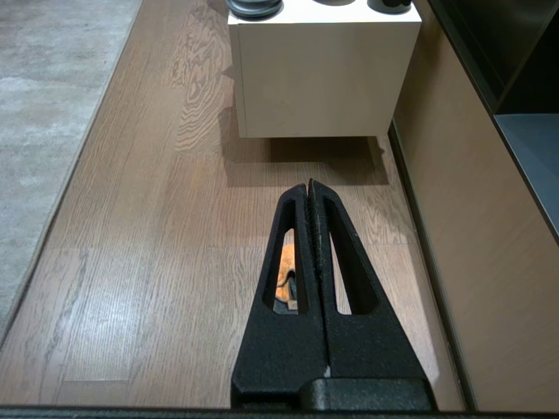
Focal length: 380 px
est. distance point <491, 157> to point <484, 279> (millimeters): 205
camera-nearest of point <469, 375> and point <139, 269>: point <469, 375>
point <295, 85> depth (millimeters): 825
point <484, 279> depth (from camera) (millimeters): 624
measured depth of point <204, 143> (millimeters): 1085
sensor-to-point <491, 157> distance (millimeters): 603
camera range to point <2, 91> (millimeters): 1206
